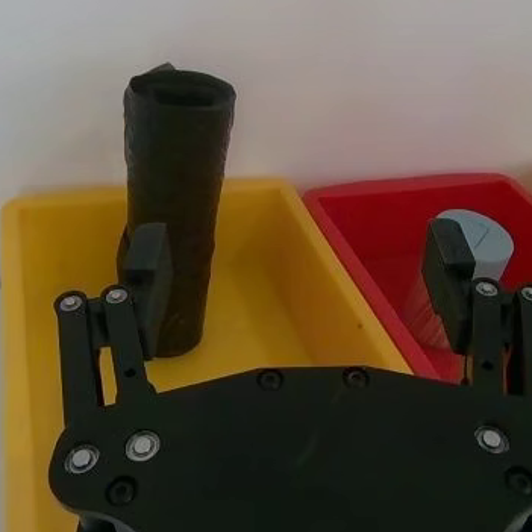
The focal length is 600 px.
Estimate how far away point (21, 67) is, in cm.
33.5
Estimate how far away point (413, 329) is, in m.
0.418
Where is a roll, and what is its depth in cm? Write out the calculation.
Pixel: (178, 208)
Edges: (128, 205), (215, 218)
Size in the image = sqrt((215 - 128)^2 + (218 - 205)^2) = 88 px
Actual size: about 4.6 cm
Distance = focal length * actual size / size in the image = 600 * 4.6 / 88 = 31.4 cm
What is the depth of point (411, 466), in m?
0.102
